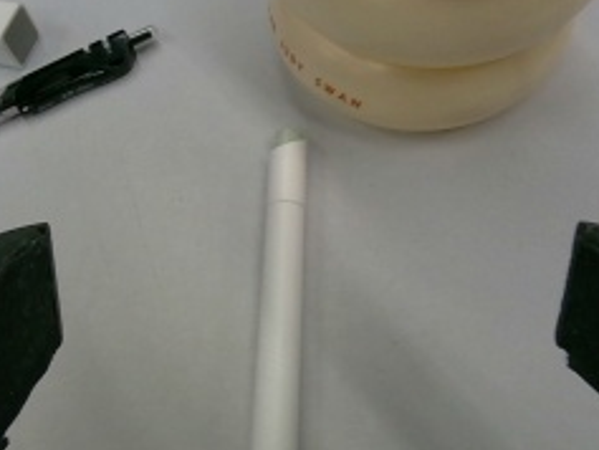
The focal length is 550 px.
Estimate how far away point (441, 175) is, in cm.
18.2
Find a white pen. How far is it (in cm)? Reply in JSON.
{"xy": [279, 322], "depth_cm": 16.4}
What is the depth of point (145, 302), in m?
0.174
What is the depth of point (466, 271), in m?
0.167
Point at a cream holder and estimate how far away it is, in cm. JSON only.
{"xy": [441, 18], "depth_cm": 13.6}
